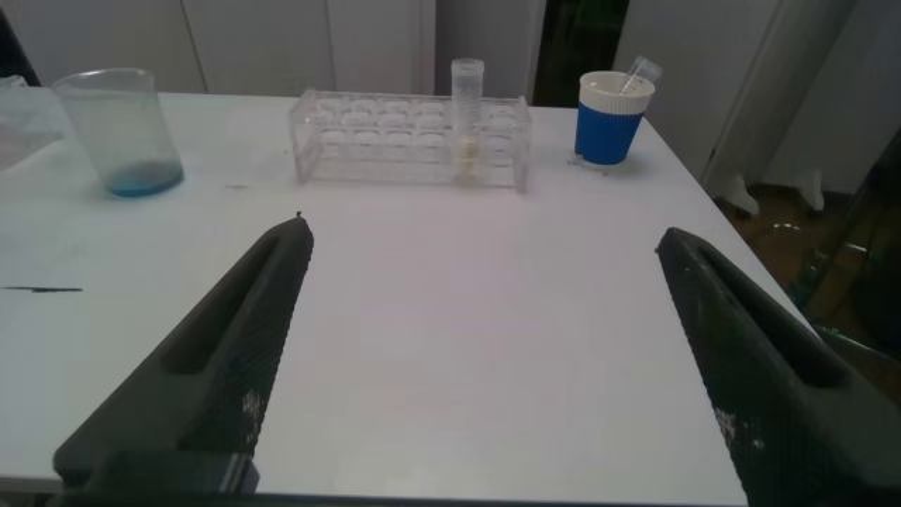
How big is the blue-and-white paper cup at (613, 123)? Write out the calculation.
True size ≈ 10.3 cm
Endpoints: (610, 164), (618, 72)
Size in pixels = sqrt((618 - 610)^2 + (164 - 72)^2) = 92 px
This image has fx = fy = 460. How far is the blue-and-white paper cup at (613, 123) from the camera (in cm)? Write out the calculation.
Depth = focal length * true size / size in pixels = 460 * 10.3 / 92 = 51.5 cm
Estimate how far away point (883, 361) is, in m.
1.157
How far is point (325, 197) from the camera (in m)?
0.462
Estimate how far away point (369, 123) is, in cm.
46.4
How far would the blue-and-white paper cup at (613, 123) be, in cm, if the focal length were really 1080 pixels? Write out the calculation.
Depth = focal length * true size / size in pixels = 1080 * 10.3 / 92 = 120.9 cm
